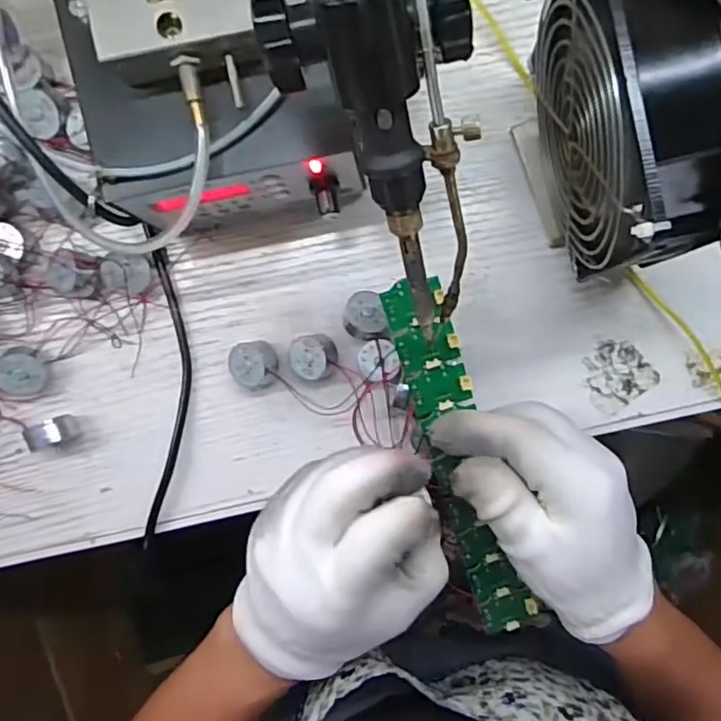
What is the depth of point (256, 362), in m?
0.314
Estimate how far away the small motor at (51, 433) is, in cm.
31.8
